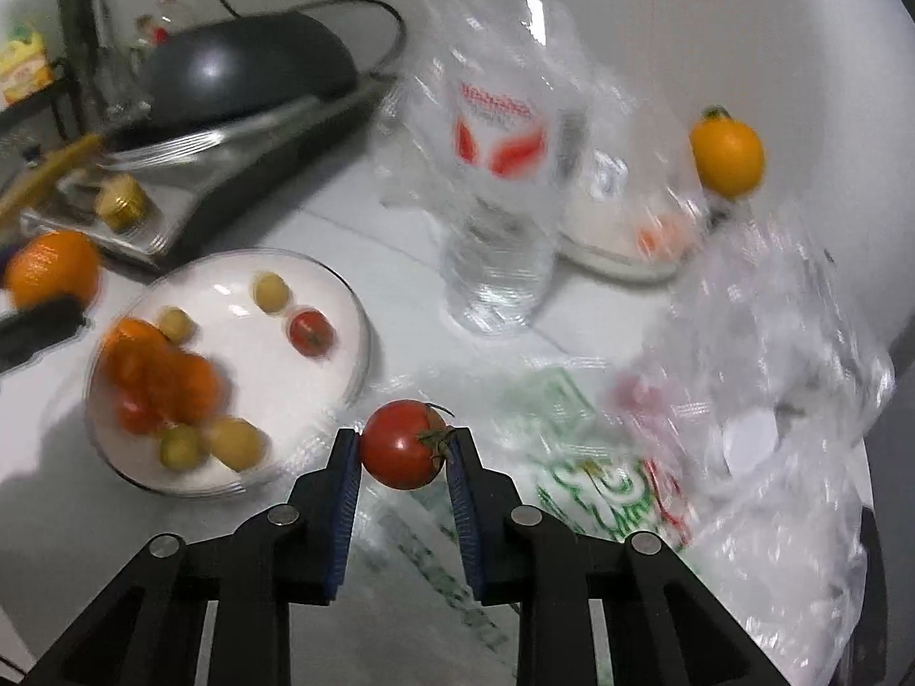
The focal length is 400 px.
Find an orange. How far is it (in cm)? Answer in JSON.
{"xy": [727, 177], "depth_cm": 28.9}
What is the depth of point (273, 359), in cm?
23.3
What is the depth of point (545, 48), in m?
0.14
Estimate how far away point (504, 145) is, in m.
0.17
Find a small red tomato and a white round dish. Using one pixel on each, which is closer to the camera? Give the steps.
Small red tomato: at (406, 435), depth ≈ 10.9 cm
White round dish: at (283, 391), depth ≈ 21.7 cm
Comparison: 10.9 < 21.7
Closer to the camera: small red tomato
